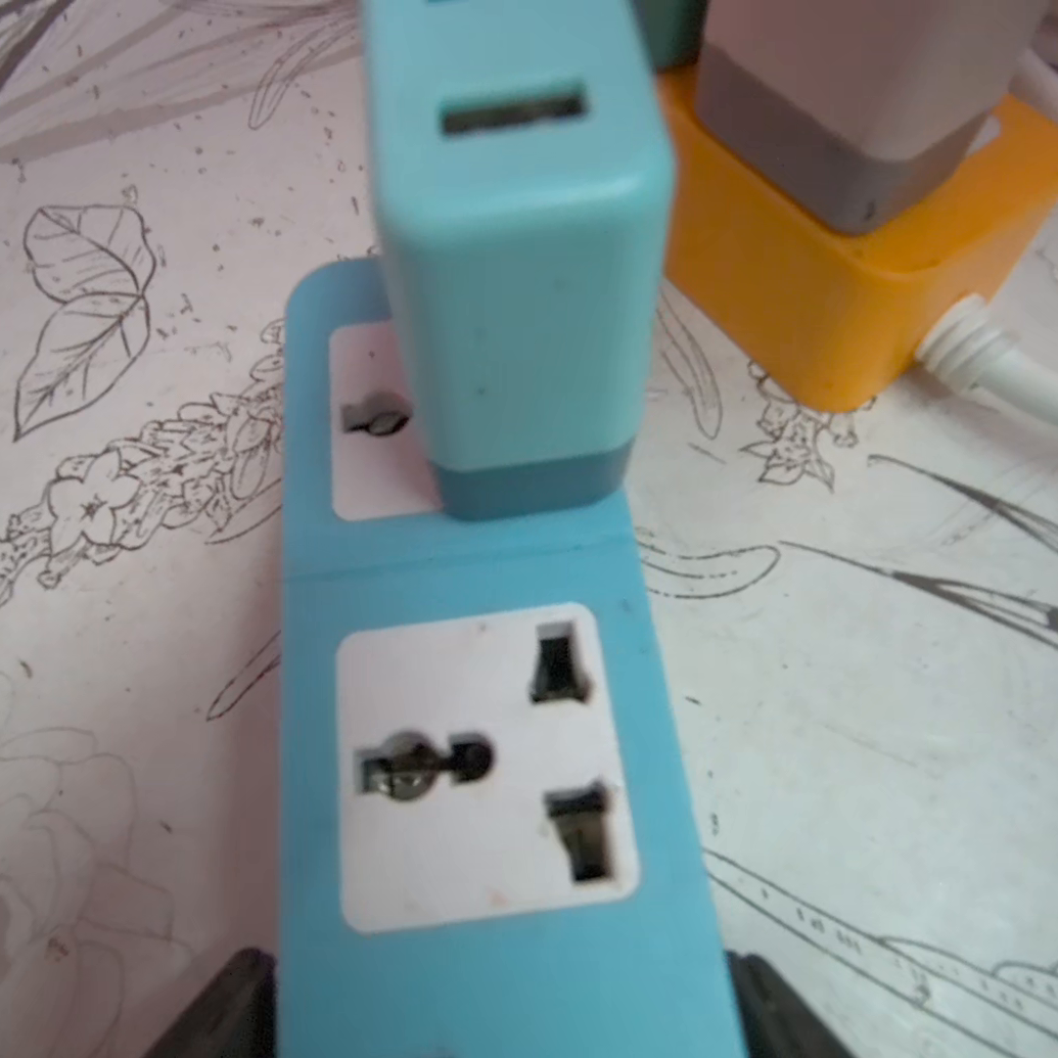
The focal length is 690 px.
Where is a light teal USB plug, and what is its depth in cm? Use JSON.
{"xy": [519, 318], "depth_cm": 6.1}
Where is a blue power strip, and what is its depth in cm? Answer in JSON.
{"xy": [489, 766], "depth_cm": 7.5}
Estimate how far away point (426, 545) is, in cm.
8.4
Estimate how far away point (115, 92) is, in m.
0.181
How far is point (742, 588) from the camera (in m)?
0.121
